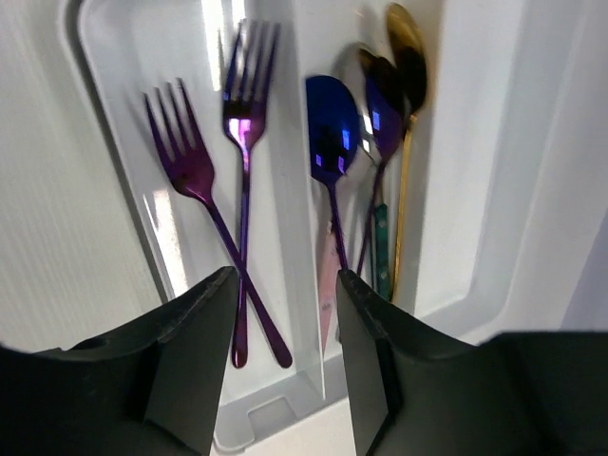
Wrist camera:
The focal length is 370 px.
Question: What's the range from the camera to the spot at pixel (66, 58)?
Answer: 15.2 cm

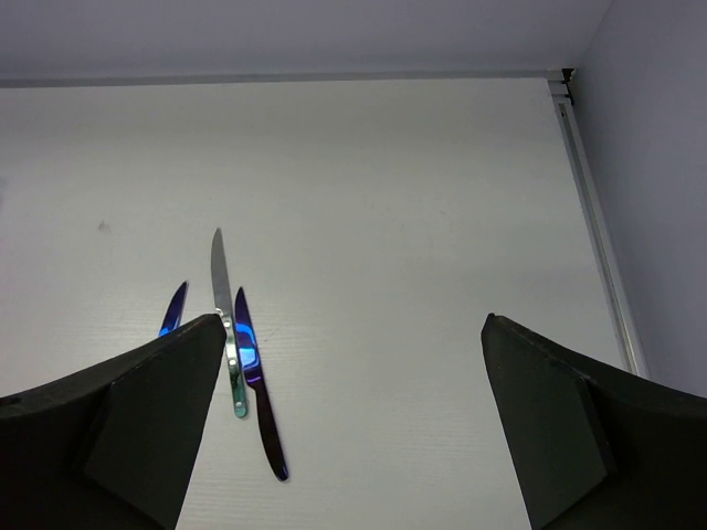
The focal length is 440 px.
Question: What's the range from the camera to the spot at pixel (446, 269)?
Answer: 51.3 cm

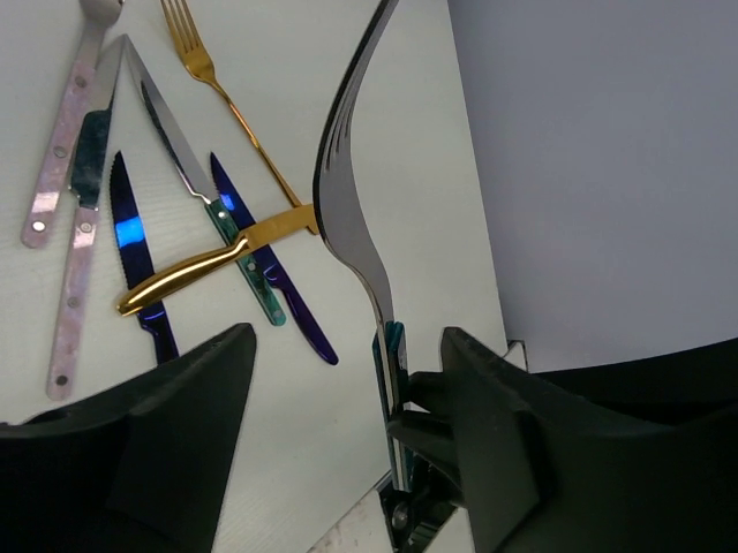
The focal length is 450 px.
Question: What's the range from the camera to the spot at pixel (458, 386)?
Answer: 11.8 cm

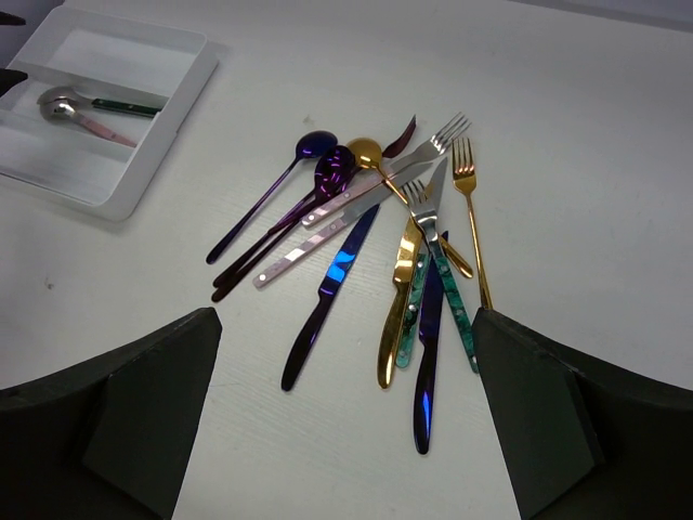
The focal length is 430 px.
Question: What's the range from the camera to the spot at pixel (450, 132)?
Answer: 48.4 cm

